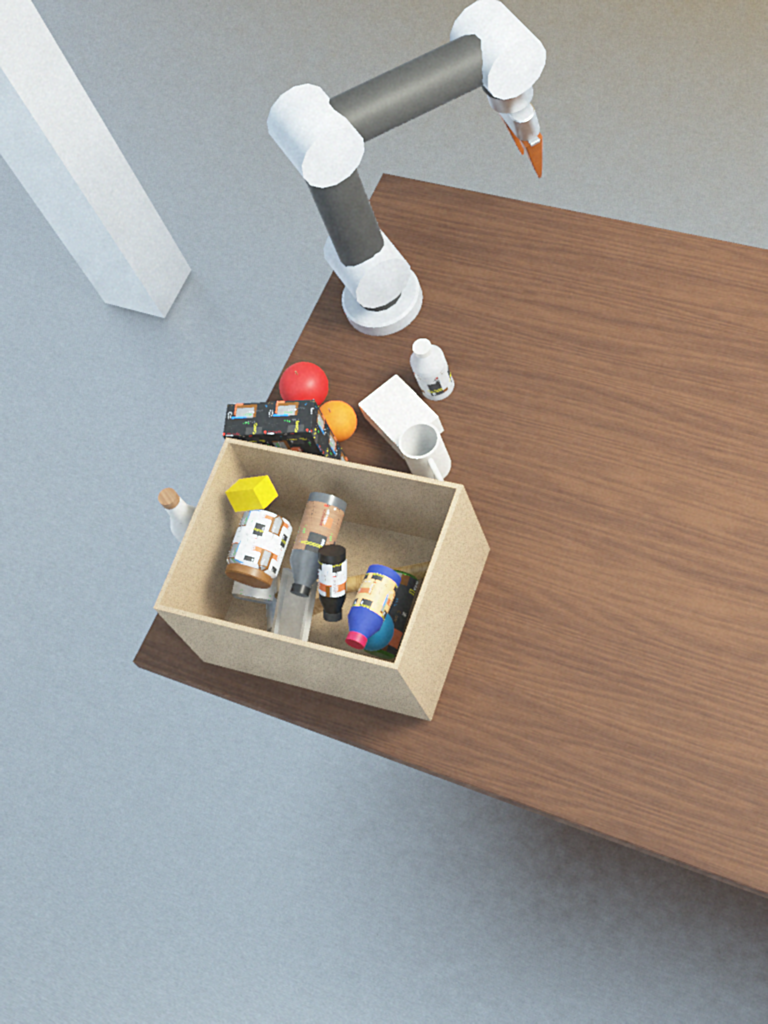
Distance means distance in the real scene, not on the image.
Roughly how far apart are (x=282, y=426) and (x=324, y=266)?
155.3 cm

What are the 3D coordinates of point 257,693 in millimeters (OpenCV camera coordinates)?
(-202, 289, 2409)

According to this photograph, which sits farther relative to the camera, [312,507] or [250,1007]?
[250,1007]

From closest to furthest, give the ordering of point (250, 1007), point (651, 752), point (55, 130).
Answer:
point (651, 752) < point (250, 1007) < point (55, 130)

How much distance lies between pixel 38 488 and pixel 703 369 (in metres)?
1.885

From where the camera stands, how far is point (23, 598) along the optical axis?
3612 mm

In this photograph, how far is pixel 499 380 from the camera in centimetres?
256.6

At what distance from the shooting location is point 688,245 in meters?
2.597

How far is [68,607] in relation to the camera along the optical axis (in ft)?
11.710

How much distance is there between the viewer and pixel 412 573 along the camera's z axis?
240.9 cm

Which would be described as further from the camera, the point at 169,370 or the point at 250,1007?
the point at 169,370

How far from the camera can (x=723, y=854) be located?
2119mm

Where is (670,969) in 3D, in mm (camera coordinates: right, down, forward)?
(544, 869, 2870)

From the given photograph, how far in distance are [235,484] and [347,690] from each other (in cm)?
36.7

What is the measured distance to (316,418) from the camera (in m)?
2.391

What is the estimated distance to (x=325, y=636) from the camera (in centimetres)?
242.2

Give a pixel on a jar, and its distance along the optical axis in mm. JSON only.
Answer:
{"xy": [258, 548], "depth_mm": 2317}

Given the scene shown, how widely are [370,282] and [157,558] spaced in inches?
49.31
